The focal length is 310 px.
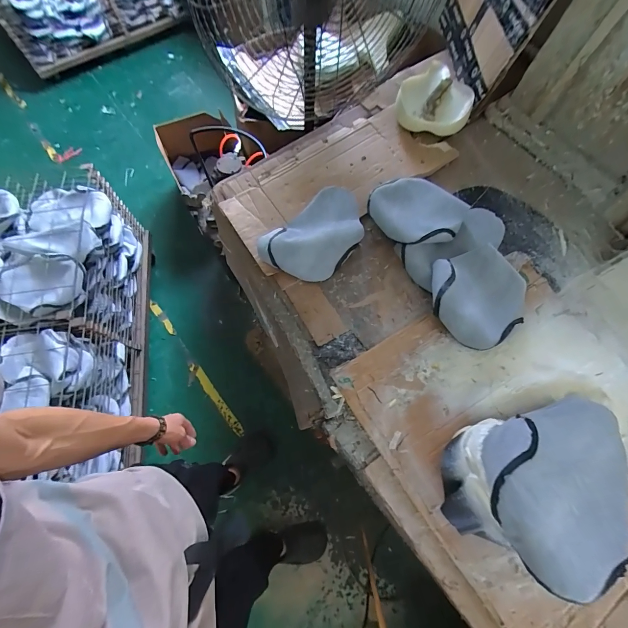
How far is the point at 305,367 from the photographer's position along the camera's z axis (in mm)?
725

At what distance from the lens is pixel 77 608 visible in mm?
273

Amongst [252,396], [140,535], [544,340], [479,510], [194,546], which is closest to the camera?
[140,535]

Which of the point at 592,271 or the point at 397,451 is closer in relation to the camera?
the point at 397,451

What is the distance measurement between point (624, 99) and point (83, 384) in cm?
162.4

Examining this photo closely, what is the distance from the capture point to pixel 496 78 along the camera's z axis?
79.7 cm

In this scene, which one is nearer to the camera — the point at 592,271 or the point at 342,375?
the point at 342,375

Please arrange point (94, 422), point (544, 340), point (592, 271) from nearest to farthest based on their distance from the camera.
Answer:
1. point (94, 422)
2. point (544, 340)
3. point (592, 271)

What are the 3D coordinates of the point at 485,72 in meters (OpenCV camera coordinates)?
(0.453, -0.640, 0.826)

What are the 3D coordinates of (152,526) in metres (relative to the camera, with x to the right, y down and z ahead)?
(-0.191, 0.251, 0.369)

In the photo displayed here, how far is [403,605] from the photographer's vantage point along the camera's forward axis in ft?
3.734

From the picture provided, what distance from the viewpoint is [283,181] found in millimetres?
844

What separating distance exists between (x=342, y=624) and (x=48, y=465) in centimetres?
125.2

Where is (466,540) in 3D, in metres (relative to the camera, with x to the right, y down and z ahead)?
(0.278, 0.412, 0.568)

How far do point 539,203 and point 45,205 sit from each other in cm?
170.6

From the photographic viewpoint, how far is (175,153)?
1793 millimetres

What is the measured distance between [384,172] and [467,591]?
0.914m

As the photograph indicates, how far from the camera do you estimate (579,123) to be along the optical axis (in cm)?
78.1

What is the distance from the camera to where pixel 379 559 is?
1.208 metres

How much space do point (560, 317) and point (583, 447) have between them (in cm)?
33.5

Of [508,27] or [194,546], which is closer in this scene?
[194,546]

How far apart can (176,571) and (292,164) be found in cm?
85.4

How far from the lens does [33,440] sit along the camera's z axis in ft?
1.213
